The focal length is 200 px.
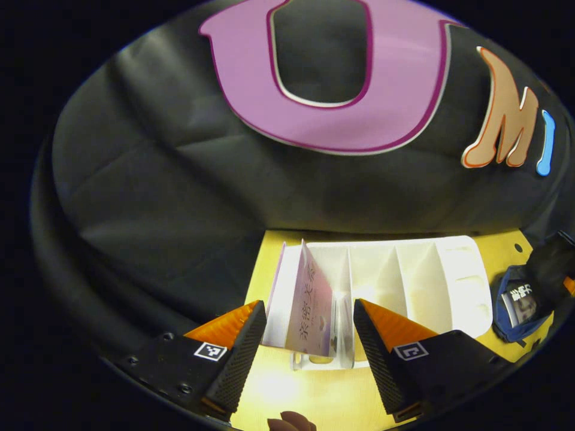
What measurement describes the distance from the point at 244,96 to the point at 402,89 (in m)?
0.21

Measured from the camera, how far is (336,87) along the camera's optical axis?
187mm

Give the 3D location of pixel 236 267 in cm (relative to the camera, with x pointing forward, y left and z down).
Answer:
(58.2, 16.8, 18.7)

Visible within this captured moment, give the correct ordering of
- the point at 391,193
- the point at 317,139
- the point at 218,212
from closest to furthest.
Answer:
1. the point at 317,139
2. the point at 391,193
3. the point at 218,212

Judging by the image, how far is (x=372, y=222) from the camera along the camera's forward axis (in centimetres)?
43.9

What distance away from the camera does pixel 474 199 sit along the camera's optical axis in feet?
1.01

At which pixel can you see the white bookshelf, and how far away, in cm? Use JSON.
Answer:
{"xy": [412, 278], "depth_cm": 36.2}

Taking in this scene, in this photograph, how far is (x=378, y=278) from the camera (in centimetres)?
37.4

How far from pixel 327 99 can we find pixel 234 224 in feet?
1.31

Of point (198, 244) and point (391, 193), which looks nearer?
point (391, 193)

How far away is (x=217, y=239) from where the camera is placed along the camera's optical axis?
0.49 meters

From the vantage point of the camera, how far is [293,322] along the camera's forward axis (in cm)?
17.6

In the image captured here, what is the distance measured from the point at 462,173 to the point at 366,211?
0.24m

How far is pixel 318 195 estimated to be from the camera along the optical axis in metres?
0.38

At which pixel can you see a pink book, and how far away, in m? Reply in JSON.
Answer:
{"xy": [311, 281], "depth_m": 0.264}

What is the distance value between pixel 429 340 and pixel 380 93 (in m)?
0.24

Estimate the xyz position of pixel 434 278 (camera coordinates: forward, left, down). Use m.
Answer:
(0.278, -0.288, 0.143)

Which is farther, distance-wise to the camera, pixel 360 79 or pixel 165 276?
pixel 165 276

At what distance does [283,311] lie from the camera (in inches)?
7.17

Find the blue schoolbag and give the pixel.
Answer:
(506, 317)
